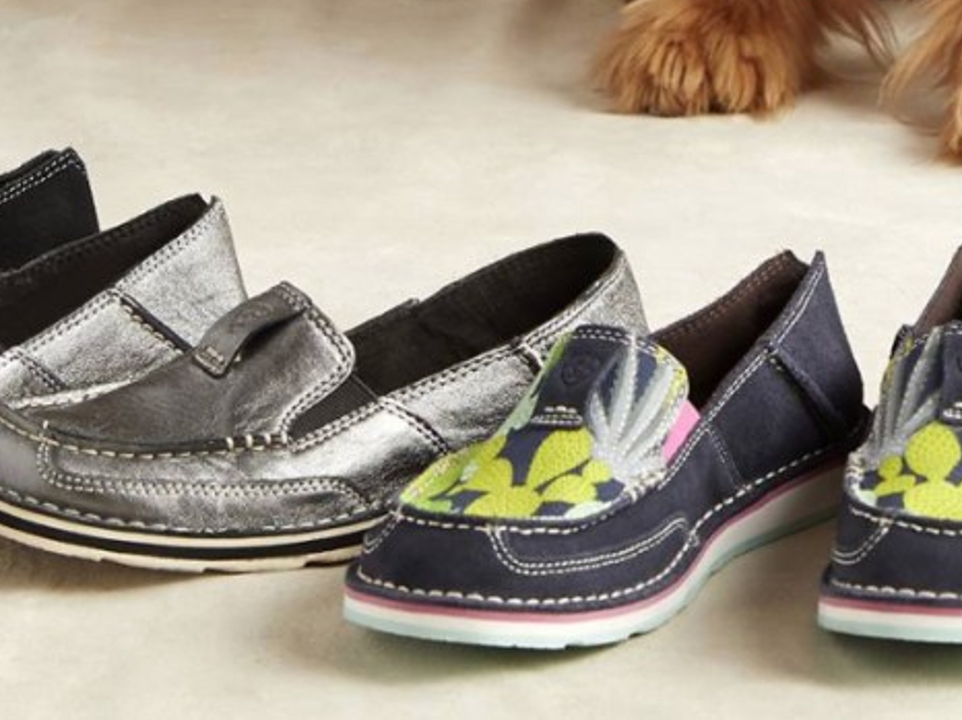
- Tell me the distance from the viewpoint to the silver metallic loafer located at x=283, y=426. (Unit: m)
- 1.157 meters
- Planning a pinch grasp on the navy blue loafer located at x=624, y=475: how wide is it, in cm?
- 9.0 centimeters
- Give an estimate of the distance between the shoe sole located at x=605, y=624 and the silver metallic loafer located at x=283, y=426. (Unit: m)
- 0.141 meters
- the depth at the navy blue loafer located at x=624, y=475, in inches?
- 43.8 inches
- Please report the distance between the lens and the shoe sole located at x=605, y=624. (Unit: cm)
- 109.6 centimeters
